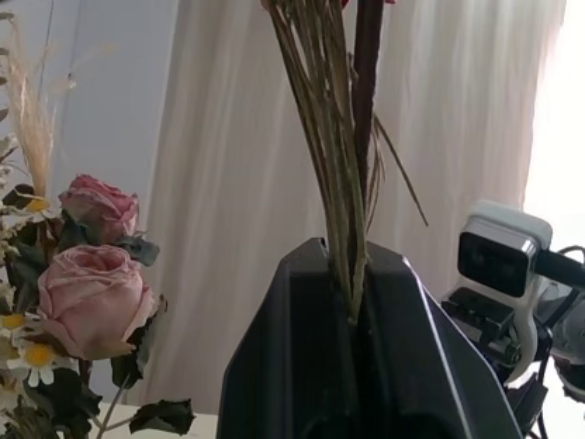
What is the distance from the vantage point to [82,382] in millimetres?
213

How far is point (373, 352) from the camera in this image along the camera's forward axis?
66mm

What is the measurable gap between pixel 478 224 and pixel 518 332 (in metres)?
0.07

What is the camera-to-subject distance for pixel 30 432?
0.22 meters

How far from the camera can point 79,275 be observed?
0.20 metres

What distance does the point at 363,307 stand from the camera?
70 millimetres

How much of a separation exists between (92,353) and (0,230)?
57 millimetres

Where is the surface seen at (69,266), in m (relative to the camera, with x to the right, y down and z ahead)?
(-0.081, 0.017, 0.199)

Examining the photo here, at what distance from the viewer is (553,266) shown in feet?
1.05

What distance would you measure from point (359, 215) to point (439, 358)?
0.066ft

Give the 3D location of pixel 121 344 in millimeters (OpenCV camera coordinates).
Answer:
(-63, 46, 203)

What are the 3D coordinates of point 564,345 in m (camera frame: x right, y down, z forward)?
(0.197, 0.091, 0.402)

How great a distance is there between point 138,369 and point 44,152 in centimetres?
9.8

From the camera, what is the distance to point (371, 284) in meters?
0.07

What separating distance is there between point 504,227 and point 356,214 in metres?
0.28

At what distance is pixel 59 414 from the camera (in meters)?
0.21

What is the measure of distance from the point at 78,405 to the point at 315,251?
176mm

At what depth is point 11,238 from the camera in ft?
0.68
